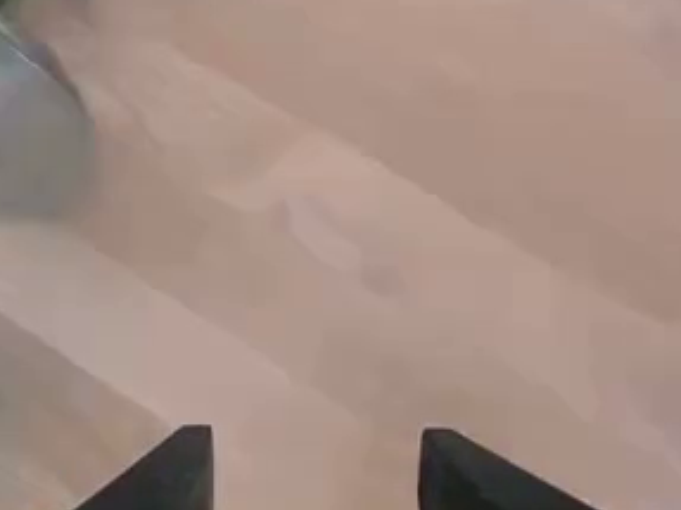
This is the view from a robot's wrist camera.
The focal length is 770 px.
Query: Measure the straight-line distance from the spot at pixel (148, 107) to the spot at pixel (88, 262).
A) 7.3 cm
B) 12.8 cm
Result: A
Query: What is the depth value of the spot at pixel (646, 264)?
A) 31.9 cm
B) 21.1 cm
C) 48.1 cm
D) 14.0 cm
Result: A
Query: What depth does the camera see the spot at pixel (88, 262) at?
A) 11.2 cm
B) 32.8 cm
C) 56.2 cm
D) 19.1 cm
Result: B
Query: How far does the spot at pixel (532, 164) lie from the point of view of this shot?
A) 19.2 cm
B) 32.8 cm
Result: B
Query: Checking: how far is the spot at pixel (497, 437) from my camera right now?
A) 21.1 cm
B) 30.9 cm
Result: B
